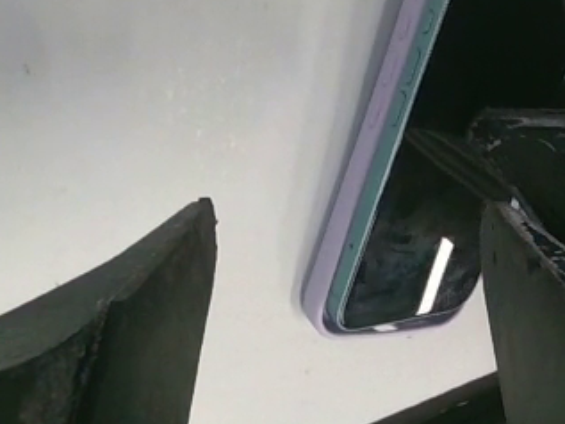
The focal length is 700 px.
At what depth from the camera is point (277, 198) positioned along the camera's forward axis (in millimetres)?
228

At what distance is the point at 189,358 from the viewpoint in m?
0.133

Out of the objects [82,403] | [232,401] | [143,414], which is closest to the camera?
[82,403]

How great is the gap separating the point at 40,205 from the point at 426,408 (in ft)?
0.728

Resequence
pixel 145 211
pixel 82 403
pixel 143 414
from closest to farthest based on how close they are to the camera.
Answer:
pixel 82 403
pixel 143 414
pixel 145 211

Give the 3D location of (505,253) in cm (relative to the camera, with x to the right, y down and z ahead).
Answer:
(4.0, 0.7, 12.3)

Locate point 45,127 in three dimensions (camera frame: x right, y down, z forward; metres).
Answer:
(-0.059, -0.022, 0.181)

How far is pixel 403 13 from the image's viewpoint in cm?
21.3

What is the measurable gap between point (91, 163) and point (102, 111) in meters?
0.015

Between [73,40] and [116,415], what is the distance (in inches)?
4.26

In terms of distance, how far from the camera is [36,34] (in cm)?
16.9

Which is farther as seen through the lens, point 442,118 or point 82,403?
point 442,118

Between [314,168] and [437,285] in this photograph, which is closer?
[314,168]

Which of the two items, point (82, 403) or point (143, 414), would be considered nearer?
point (82, 403)

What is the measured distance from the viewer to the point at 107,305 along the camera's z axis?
9.4 centimetres

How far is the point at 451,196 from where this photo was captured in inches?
9.55

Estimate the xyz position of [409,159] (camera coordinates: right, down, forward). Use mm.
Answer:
(41, -17, 224)

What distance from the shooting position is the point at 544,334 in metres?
0.098

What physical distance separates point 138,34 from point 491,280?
10.8 cm

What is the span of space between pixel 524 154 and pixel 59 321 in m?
0.162

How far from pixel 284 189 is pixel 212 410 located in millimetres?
88

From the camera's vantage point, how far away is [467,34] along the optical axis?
0.205 metres

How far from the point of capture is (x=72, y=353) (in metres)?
0.080
